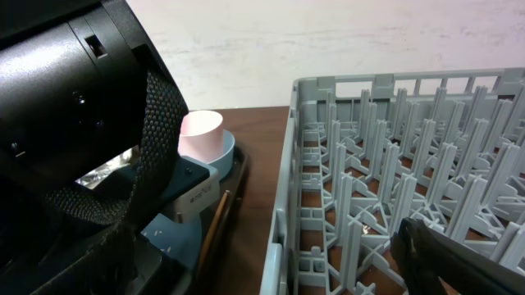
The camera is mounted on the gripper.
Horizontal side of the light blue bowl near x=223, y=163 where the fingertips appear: right
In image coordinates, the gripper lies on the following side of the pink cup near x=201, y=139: right.
